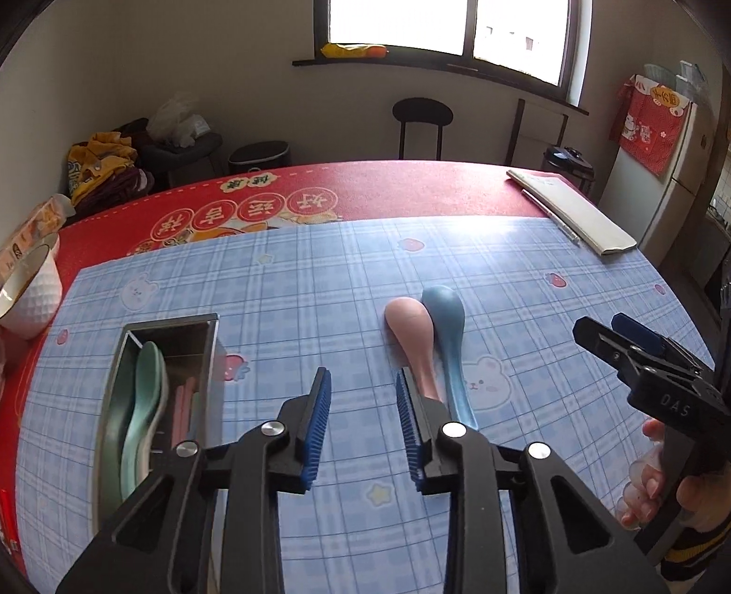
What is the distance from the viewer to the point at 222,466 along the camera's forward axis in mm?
61

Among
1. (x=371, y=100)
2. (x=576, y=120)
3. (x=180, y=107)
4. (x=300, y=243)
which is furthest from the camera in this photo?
(x=576, y=120)

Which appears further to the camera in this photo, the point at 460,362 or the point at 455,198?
the point at 455,198

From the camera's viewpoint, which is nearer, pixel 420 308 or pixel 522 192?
pixel 420 308

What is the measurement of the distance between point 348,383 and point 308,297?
3.64 inches

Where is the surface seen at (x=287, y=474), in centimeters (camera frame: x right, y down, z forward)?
(-1.9, 4.4, 6.0)

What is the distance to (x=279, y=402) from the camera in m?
0.190

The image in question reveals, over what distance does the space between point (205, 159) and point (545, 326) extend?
1.184 m

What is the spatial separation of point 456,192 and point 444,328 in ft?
0.926

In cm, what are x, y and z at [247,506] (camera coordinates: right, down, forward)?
(-2.4, 4.3, 4.4)

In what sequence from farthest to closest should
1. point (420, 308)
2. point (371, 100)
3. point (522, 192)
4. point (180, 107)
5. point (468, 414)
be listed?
1. point (371, 100)
2. point (180, 107)
3. point (522, 192)
4. point (420, 308)
5. point (468, 414)

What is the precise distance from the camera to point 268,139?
1.000 meters

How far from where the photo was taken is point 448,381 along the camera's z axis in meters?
0.199

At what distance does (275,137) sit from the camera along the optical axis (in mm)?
996

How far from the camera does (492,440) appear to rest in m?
0.171

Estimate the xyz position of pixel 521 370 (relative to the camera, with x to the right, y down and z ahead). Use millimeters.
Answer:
(130, 61, 209)

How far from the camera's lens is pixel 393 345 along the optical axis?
22.6 cm

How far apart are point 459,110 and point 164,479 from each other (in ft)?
4.578

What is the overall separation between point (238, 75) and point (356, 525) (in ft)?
4.145

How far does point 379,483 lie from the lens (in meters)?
0.154

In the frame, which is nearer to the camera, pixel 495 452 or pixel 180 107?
pixel 495 452

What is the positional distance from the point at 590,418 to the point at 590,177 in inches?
48.78

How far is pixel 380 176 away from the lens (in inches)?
17.31
